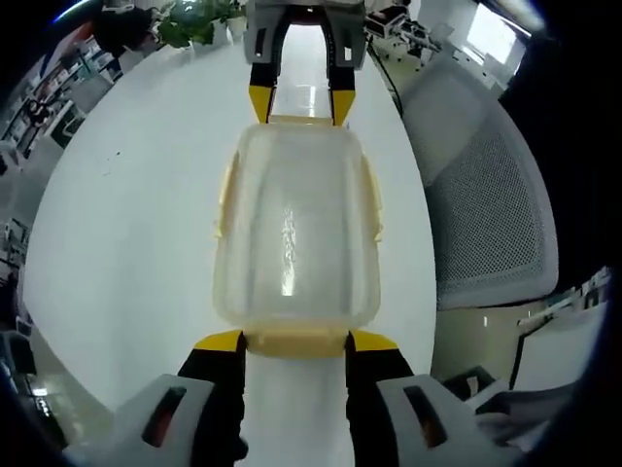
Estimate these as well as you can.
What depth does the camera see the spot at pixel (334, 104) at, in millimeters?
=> 157
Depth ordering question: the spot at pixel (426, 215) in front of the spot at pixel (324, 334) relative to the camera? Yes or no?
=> no
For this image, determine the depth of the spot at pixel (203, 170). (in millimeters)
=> 261
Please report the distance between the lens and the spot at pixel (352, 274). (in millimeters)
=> 191
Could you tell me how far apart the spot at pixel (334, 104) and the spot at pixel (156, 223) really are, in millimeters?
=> 264
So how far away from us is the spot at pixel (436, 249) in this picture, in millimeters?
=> 251
